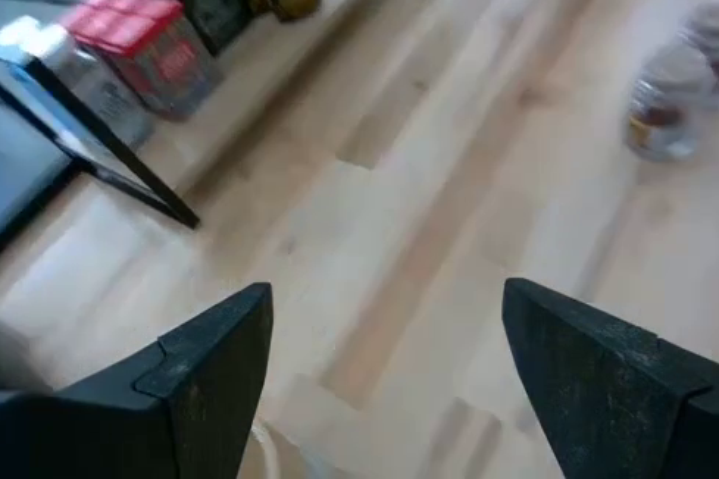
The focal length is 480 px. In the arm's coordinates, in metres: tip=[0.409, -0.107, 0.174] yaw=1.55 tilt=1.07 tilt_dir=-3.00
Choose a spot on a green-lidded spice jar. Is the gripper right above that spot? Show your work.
Green-lidded spice jar: at (677, 77)
Where the gripper would land: (460, 472)
Error right in the image ≈ 0.157 m
Error up in the image ≈ 0.176 m
Image right, in the arm's axes = (cos(yaw), sin(yaw)) = (cos(1.55), sin(1.55)) = (0.021, 1.000)
Image up, in the arm's axes = (-sin(yaw), cos(yaw)) = (-1.000, 0.021)
Move = error right * image right + error up * image up = 0.157 * (0.021, 1.000) + 0.176 * (-1.000, 0.021) = (-0.173, 0.161) m
Target = tip + move = (0.409, -0.107) + (-0.173, 0.161) = (0.236, 0.054) m
Distance to move = sqrt((-0.173)^2 + 0.161^2) = 0.236 m
Lined up (within 0.02 m)? 0.236 >= 0.02, so no
